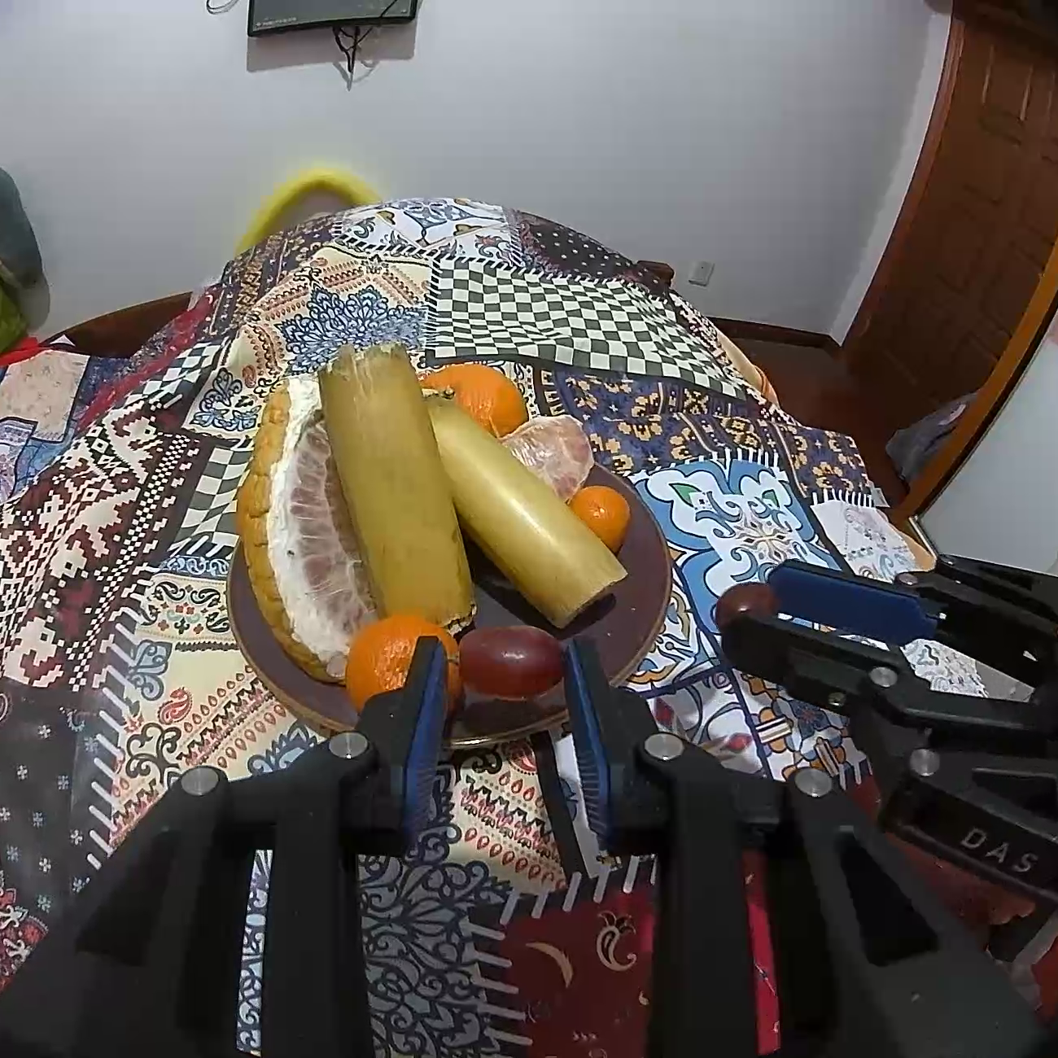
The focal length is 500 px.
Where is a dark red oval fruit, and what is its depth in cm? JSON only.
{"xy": [509, 662], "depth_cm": 11.5}
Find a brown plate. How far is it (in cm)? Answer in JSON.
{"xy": [642, 570], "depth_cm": 21.1}
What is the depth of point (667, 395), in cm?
36.0
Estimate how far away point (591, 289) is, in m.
0.47
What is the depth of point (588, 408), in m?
0.32
